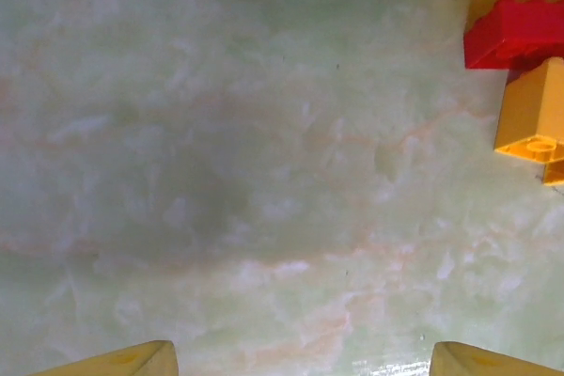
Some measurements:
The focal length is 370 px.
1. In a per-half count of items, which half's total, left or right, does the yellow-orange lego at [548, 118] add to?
right
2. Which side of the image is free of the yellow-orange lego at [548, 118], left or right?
left
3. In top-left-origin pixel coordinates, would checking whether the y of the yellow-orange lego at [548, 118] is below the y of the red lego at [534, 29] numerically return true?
no
